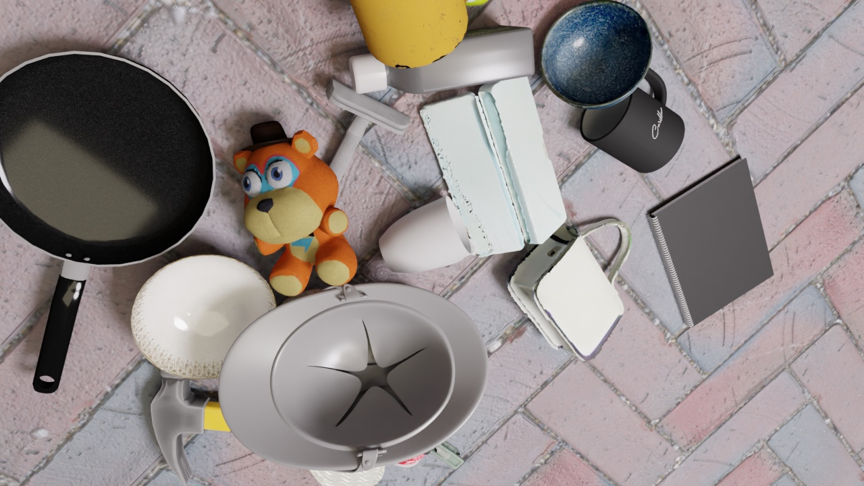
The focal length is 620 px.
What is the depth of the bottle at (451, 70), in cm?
61.8
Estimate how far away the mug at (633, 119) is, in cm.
71.3
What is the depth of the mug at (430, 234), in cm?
71.2
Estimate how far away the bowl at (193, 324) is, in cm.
66.2
